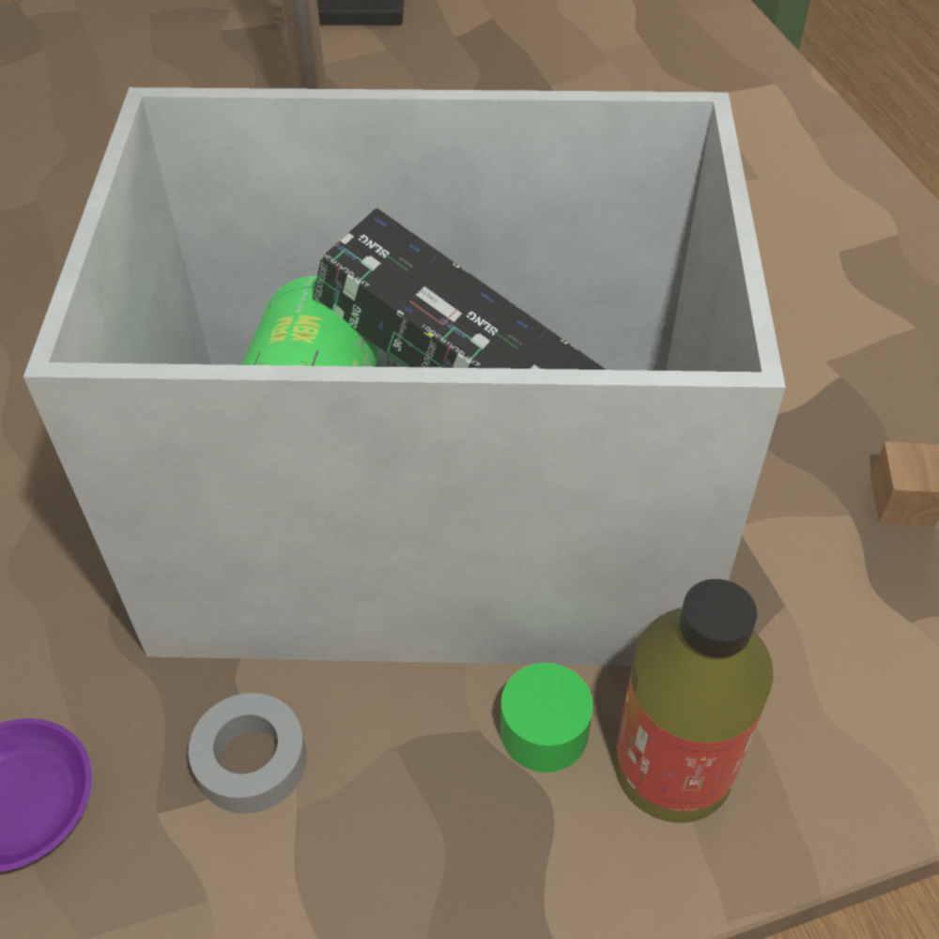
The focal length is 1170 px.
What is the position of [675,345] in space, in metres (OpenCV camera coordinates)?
(0.121, -0.073, 0.689)

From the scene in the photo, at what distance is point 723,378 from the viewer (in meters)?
0.459

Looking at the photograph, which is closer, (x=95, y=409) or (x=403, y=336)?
(x=95, y=409)

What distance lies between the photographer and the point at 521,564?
556mm

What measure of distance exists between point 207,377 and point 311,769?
230 mm

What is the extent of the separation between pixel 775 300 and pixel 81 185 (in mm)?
524

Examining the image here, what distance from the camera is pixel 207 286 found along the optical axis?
2.237 ft

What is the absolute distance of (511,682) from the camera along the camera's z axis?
58.9cm

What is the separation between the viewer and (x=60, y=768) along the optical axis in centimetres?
58.9

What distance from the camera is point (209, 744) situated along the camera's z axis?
1.907 feet

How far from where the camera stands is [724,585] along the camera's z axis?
0.485 meters

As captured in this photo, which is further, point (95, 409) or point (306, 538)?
point (306, 538)

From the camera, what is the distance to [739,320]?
0.507 meters

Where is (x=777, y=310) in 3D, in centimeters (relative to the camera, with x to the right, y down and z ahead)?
(21.0, -10.9, 80.0)

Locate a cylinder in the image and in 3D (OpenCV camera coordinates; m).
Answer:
(546, 716), at (0.038, 0.122, 0.576)

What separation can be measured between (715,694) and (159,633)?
0.967 feet

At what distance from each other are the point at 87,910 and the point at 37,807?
0.196ft

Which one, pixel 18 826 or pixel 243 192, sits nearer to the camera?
pixel 18 826
